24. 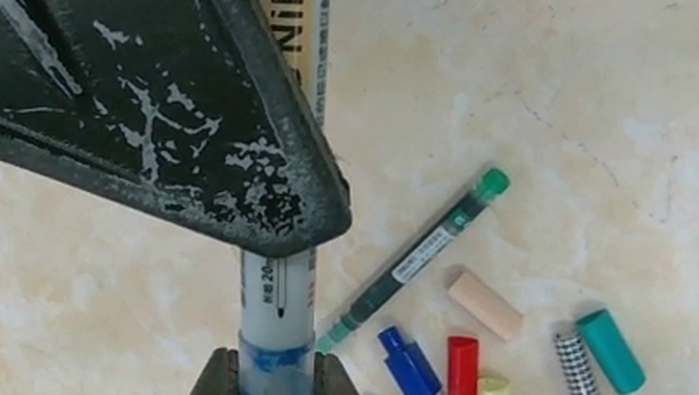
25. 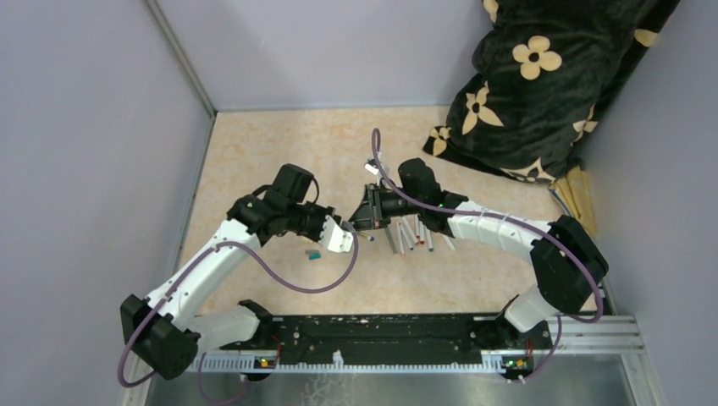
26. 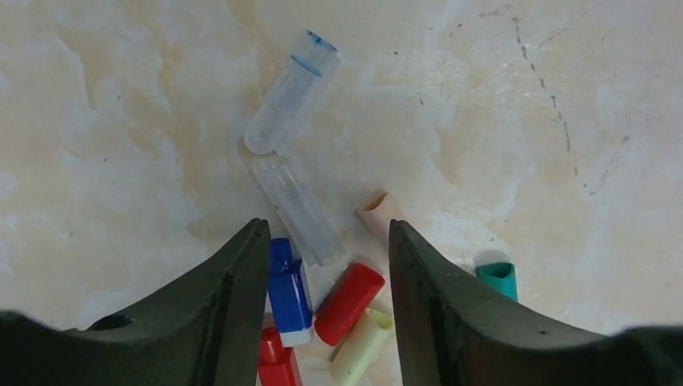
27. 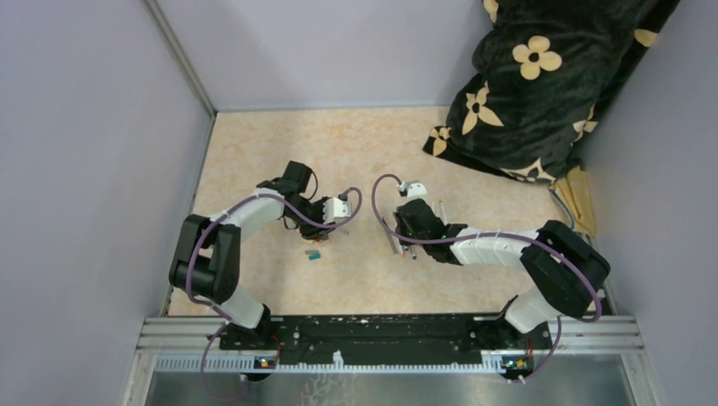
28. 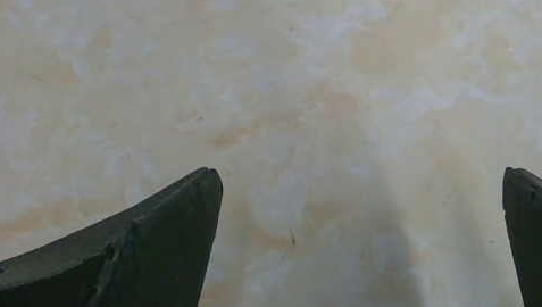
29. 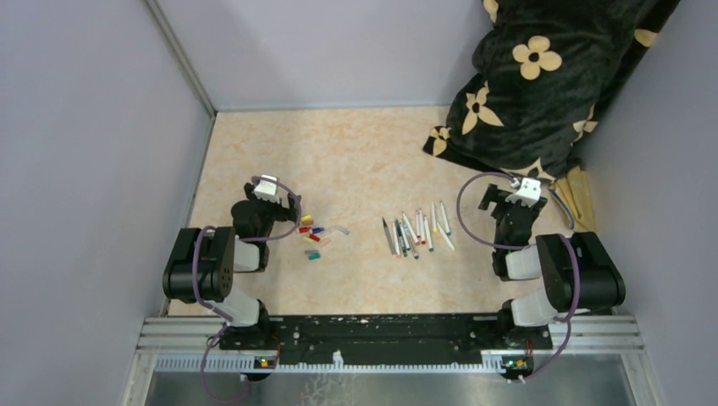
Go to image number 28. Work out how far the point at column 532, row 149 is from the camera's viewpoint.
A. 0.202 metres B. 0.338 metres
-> A. 0.202 metres
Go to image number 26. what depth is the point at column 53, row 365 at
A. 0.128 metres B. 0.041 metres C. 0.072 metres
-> B. 0.041 metres
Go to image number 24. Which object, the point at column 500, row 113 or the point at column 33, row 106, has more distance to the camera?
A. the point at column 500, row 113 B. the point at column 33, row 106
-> A. the point at column 500, row 113
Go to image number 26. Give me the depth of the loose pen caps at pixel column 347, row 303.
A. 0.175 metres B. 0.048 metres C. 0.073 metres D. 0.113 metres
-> A. 0.175 metres
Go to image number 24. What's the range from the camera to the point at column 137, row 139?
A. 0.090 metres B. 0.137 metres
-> A. 0.090 metres
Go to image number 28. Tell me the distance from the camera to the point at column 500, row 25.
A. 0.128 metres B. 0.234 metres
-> B. 0.234 metres
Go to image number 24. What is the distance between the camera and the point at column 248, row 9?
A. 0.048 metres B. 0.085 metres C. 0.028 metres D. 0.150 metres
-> B. 0.085 metres
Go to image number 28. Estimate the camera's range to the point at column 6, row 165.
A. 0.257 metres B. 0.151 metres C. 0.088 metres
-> A. 0.257 metres
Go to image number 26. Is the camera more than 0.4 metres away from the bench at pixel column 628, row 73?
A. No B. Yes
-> A. No
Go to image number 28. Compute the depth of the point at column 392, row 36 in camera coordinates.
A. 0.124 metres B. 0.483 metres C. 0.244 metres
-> C. 0.244 metres
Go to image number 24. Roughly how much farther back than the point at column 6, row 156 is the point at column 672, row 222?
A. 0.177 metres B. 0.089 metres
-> A. 0.177 metres
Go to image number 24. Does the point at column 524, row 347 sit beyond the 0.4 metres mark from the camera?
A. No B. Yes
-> A. No
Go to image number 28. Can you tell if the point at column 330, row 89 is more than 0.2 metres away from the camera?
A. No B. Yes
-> B. Yes
